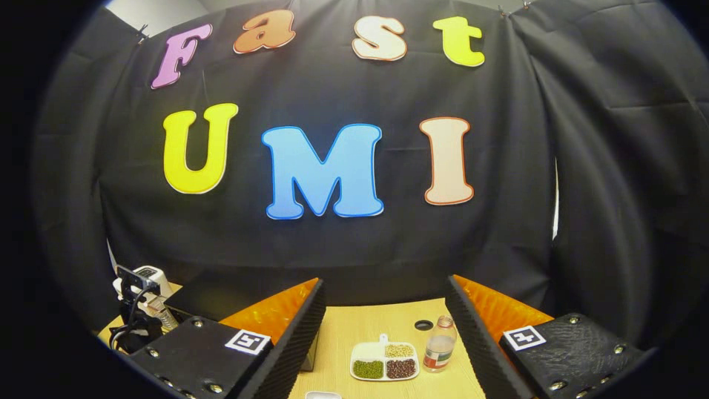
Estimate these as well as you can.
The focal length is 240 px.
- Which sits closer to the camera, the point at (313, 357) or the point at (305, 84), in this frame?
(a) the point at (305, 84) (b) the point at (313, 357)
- b
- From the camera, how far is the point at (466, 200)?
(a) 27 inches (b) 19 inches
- a
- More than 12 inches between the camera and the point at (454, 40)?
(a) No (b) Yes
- b
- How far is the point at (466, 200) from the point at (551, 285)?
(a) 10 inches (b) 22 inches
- b
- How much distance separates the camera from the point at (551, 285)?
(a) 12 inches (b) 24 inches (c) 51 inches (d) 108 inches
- b
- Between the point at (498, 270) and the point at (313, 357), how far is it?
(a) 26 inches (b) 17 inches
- a
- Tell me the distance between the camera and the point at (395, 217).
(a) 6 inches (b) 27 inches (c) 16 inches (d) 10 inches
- b
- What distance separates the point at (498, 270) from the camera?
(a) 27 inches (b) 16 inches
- a
